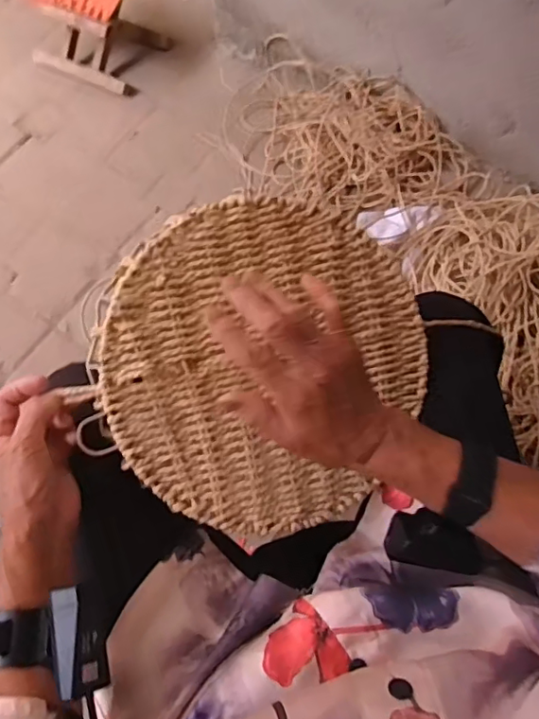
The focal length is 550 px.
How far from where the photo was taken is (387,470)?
399mm

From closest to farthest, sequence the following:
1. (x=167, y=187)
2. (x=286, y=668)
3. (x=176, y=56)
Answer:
(x=286, y=668) → (x=167, y=187) → (x=176, y=56)

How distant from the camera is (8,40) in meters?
1.495

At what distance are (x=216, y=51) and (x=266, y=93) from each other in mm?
205

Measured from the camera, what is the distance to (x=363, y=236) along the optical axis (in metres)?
0.492

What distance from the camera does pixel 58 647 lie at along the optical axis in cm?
36.7

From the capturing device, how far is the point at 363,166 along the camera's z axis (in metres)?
1.274

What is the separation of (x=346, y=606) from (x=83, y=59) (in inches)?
59.47

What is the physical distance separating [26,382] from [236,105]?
1135 millimetres

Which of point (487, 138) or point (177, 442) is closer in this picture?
point (177, 442)

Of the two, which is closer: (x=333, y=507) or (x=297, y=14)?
(x=333, y=507)

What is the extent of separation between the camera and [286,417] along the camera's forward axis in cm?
38.4

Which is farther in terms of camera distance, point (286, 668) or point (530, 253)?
point (530, 253)

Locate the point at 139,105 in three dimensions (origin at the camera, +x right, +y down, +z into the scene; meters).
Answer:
(-0.332, -0.648, 1.413)

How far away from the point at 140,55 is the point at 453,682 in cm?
159.6

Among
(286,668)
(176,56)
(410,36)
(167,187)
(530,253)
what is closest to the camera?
(286,668)

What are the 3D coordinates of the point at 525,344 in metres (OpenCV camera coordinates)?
(0.476, -0.027, 1.030)

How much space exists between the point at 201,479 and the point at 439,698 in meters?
0.244

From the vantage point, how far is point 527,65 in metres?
1.098

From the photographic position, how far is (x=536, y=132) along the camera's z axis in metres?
1.189

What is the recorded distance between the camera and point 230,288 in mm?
393

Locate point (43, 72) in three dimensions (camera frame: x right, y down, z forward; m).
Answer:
(-0.592, -0.750, 1.448)

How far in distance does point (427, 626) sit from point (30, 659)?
26.7 cm
